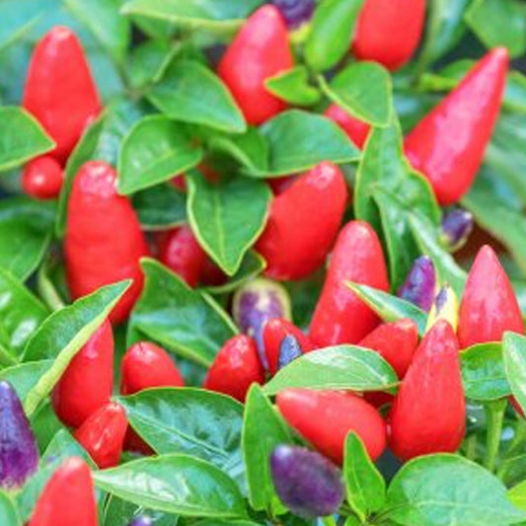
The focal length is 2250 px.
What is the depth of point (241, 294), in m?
0.463
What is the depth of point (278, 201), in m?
0.458
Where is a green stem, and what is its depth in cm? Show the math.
Location: (493, 431)
Opposite edges: (488, 470), (497, 400)
Span in the image = sqrt((497 - 488)^2 + (470 - 400)^2) = 71 px
Actual span ≈ 1.3 cm
Depth = focal length * actual span / span in the image = 2250 * 1.3 / 71 = 41.2 cm
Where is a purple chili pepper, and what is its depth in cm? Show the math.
Location: (260, 309)
Opposite edges: (263, 366), (265, 279)
Span in the image = sqrt((265 - 263)^2 + (366 - 279)^2) = 87 px
Actual span ≈ 1.8 cm
Depth = focal length * actual span / span in the image = 2250 * 1.8 / 87 = 46.6 cm
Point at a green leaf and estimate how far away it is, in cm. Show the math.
Location: (392, 197)
Opposite edges: (380, 128), (402, 282)
Span in the image = sqrt((402 - 380)^2 + (282 - 128)^2) = 156 px
Actual span ≈ 3.1 cm
Depth = focal length * actual span / span in the image = 2250 * 3.1 / 156 = 44.7 cm
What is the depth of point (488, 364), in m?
0.395
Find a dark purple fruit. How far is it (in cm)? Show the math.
Location: (306, 482)
Opposite edges: (273, 450), (337, 510)
Span in the image = sqrt((337 - 273)^2 + (510 - 450)^2) = 88 px
Actual span ≈ 1.4 cm
Depth = focal length * actual span / span in the image = 2250 * 1.4 / 88 = 35.8 cm
